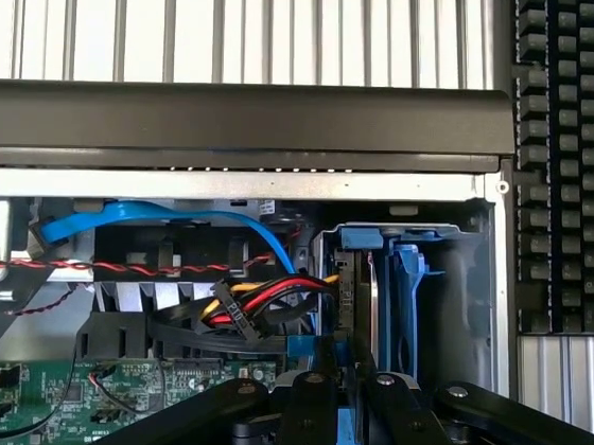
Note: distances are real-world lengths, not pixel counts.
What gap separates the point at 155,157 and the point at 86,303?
0.675 ft

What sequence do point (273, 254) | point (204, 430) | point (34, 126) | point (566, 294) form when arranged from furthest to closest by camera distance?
point (566, 294) > point (273, 254) > point (34, 126) > point (204, 430)

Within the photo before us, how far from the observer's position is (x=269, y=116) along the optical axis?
0.164 m

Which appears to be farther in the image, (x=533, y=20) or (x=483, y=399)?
(x=533, y=20)

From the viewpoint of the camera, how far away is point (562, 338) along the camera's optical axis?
330 millimetres

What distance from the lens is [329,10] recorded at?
1.150 feet

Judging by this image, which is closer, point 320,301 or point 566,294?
point 320,301

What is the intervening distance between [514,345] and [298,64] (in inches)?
10.69

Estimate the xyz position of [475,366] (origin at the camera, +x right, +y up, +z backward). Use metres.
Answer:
(0.079, -0.064, -0.180)

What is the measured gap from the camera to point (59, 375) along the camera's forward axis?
0.301 metres

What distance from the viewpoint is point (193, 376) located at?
0.991 ft

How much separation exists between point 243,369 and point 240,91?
0.209 metres

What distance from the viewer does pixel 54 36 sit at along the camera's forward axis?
34.5 cm

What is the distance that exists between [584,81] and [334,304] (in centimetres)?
28.3

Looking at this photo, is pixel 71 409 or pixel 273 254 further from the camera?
pixel 71 409

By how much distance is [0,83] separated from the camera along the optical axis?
6.66 inches

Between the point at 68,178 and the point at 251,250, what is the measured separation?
9.4cm

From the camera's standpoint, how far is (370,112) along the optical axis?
6.52 inches

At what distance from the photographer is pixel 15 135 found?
16.1cm

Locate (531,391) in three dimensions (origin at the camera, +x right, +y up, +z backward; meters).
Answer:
(0.190, -0.137, -0.326)

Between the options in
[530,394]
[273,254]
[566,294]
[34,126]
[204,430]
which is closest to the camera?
[204,430]

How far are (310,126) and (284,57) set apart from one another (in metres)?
0.209

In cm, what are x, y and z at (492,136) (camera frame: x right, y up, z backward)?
(7.8, 3.4, -16.5)
